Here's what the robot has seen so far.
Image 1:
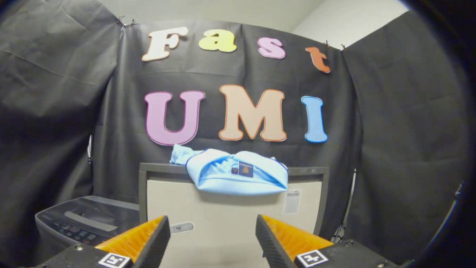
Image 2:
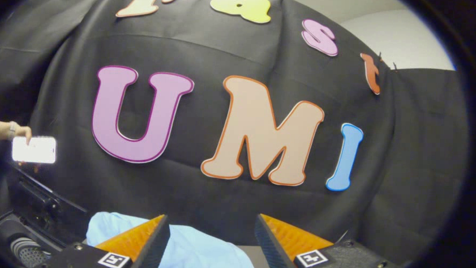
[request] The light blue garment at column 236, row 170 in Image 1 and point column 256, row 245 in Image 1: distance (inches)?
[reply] ~7.4in.
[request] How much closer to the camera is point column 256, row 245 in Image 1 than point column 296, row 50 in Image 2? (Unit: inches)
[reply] 8.9in.
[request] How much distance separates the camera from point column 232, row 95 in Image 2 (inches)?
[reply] ~17.4in.
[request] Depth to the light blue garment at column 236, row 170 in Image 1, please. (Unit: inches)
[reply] ~10.8in.
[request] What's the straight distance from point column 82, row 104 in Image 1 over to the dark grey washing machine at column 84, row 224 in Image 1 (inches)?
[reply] ~24.1in.
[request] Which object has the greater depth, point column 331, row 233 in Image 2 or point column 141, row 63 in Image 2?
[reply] Point column 331, row 233 in Image 2.
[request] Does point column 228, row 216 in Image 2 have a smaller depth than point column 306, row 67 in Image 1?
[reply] Yep.
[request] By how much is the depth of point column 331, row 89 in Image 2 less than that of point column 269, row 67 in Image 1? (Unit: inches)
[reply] 14.7in.
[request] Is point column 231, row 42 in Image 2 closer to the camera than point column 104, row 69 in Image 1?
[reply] Yep.
